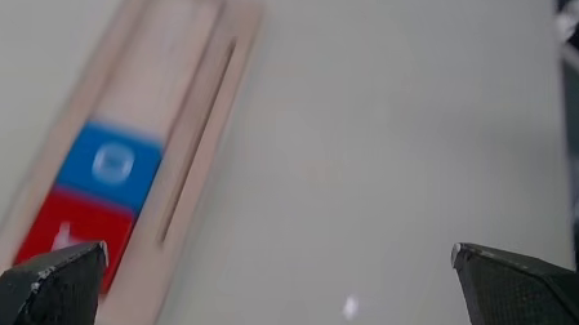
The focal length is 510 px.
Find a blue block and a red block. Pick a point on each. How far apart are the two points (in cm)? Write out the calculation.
Blue block: pixel (112, 163), depth ≈ 18.5 cm
Red block: pixel (70, 218), depth ≈ 17.2 cm
Gap in the image plane ≈ 2.3 cm
Depth gap = 18.5 - 17.2 = 1.3 cm
Distance = √(gap in the image plane² + depth gap²) = √(2.3² + 1.3²) = 2.6 cm
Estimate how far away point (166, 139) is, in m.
0.195
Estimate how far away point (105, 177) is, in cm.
18.1
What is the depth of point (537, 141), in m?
0.236
